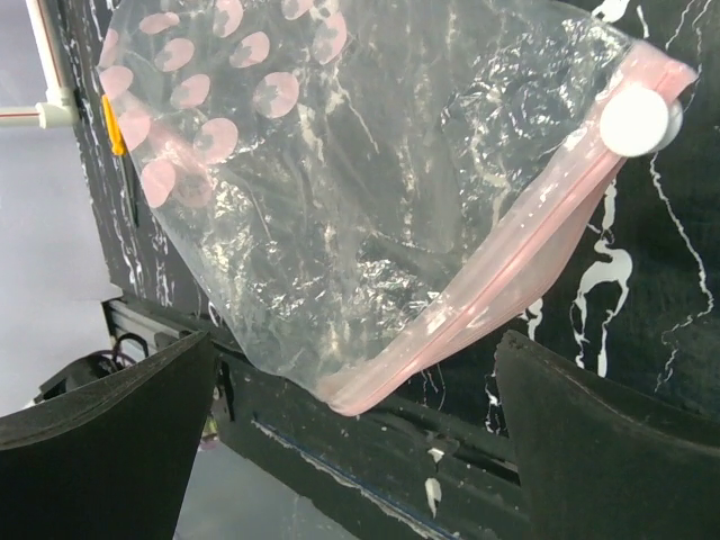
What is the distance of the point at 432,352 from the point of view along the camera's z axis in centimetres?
18.6

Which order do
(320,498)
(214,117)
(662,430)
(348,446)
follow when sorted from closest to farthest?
(662,430) < (214,117) < (348,446) < (320,498)

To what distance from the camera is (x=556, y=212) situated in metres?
0.140

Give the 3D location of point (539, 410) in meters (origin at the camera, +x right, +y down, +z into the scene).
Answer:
(0.041, 0.032, 0.110)

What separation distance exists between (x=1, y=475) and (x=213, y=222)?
0.725 feet

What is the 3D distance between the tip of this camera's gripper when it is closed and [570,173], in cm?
7.7

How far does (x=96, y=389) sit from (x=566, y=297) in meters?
0.191

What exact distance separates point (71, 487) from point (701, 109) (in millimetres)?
206

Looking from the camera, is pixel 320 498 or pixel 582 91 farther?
pixel 320 498

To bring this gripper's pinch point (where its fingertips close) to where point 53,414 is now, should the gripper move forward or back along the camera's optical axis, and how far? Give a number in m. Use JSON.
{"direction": "back", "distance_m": 0.067}

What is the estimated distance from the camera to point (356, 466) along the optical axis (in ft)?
1.253

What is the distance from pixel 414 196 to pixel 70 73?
62.6 centimetres

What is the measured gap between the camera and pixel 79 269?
2.584ft

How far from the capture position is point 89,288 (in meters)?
0.801

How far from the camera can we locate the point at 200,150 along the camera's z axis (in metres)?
0.278

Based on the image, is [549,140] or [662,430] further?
[549,140]

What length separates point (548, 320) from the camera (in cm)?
22.8

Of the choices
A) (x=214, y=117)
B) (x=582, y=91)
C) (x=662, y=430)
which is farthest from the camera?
(x=214, y=117)

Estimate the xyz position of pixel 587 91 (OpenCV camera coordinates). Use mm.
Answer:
(88, -69, 188)

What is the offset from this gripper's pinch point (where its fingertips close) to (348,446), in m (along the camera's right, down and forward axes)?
(-0.008, 0.119, 0.235)

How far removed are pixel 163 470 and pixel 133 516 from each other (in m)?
0.014

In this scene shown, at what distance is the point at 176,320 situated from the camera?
60.4 cm

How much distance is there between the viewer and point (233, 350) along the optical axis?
1.625 ft

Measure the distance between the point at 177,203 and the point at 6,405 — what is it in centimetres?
68.8

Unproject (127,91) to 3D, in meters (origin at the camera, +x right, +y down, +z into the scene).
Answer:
(-0.137, -0.105, 0.286)

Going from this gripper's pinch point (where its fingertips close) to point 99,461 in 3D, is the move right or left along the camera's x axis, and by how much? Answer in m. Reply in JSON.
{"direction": "left", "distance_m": 0.042}

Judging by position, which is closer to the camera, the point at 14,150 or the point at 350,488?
the point at 350,488
